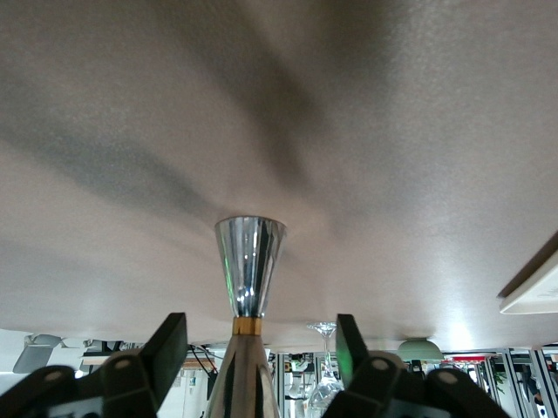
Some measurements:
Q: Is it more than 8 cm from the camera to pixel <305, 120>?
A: yes
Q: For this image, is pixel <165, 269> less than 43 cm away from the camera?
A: yes
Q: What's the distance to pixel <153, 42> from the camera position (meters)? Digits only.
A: 0.078
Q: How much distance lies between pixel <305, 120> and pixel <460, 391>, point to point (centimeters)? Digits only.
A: 9.2
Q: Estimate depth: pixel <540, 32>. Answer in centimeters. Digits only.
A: 7.6
